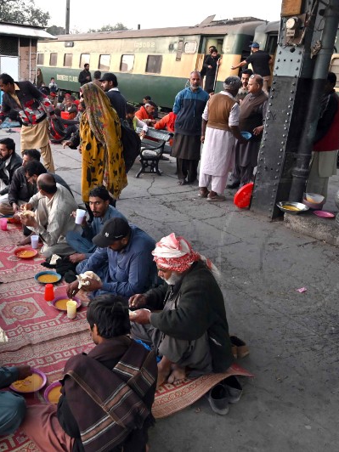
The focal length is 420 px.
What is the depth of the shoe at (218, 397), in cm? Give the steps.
Edge pixels: (218, 383), (223, 415)
Physical size across the line of sight ≈ 21.7 cm
Size in the image = √((223 - 218)² + (415 - 383)²) = 32 px
Depth = focal length × physical size / size in the image = 420 × 21.7 / 32 = 284.8 cm
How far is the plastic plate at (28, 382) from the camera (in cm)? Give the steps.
Edge pixels: (16, 392), (44, 373)
Physical size across the line of sight ≈ 22.7 cm
Size in the image = √((44 - 16)² + (392 - 373)²) = 34 px
Depth = focal length × physical size / size in the image = 420 × 22.7 / 34 = 280.4 cm
